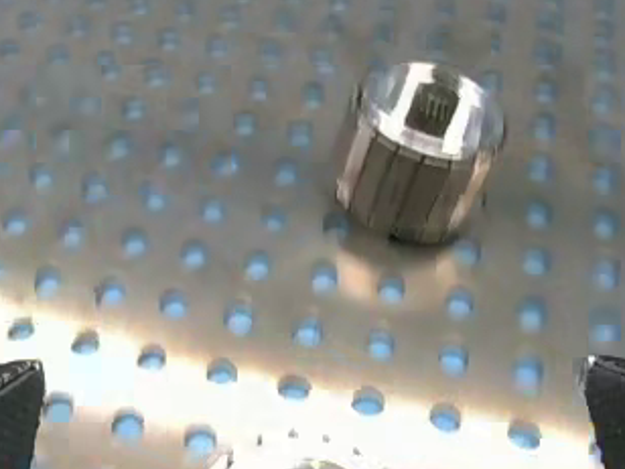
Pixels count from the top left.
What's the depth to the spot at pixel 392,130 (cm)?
23.9 centimetres
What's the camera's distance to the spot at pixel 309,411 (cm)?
20.6 centimetres
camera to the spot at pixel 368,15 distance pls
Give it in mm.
324 millimetres
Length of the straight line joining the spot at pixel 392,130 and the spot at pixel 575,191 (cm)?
6.6 centimetres
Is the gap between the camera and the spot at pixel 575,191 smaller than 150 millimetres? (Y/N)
N
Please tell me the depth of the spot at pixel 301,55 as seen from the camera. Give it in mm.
304 millimetres
